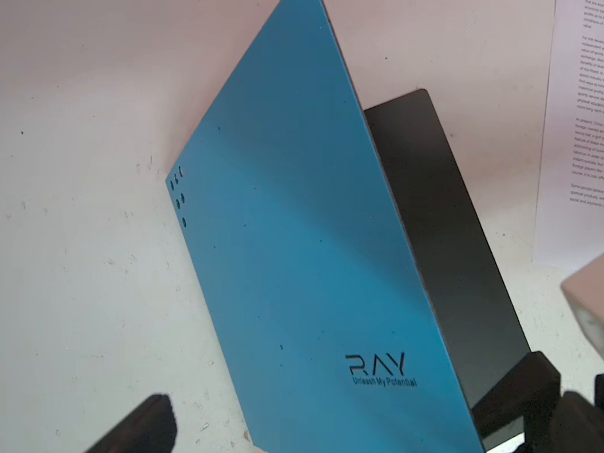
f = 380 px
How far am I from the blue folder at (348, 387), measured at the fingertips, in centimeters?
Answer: 8.5 cm
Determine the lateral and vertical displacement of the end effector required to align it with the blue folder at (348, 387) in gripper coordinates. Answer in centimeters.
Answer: 0.2 cm to the left, 6.1 cm down
